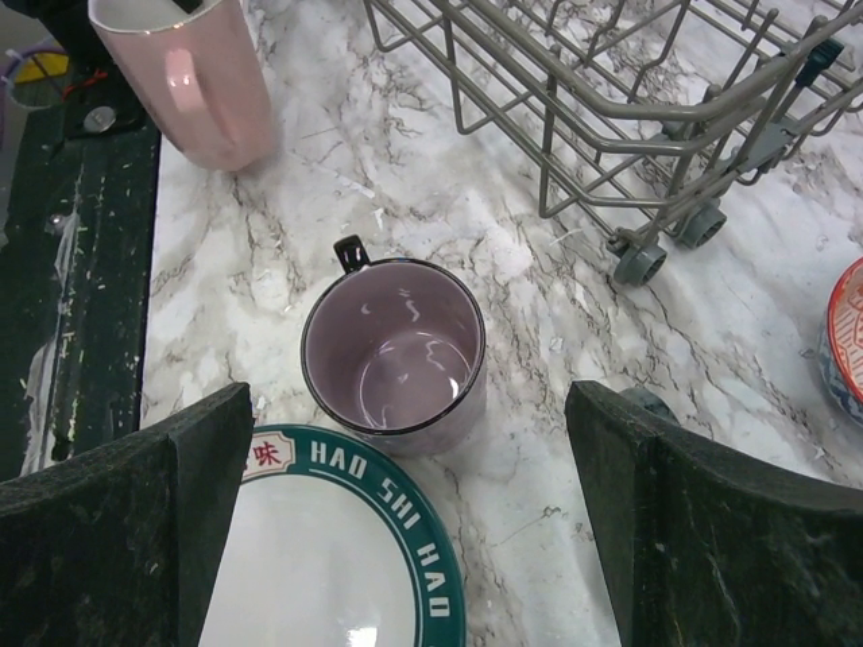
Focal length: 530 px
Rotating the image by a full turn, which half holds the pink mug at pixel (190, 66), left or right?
left
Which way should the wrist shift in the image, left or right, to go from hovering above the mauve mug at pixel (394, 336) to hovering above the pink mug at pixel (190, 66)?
left
